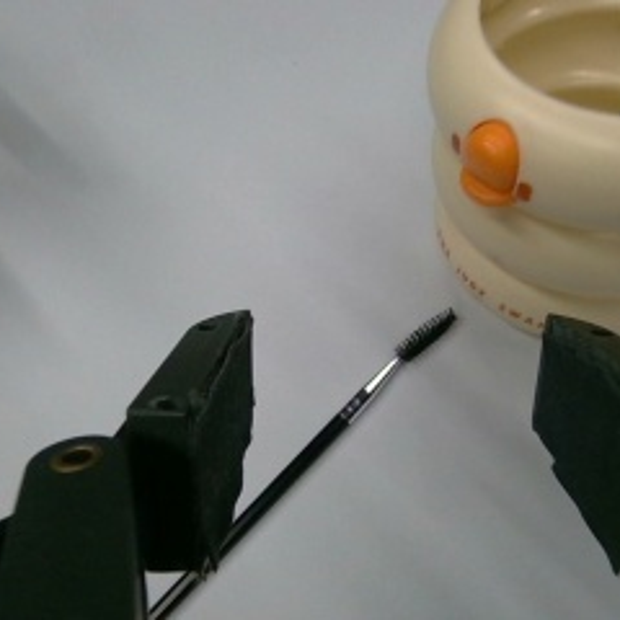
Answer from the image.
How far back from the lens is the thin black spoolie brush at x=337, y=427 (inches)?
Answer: 8 inches.
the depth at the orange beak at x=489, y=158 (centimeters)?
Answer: 13 centimeters.
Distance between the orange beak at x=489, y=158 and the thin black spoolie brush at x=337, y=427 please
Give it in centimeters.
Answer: 11 centimeters.
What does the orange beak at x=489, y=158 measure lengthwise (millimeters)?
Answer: 20 millimeters.
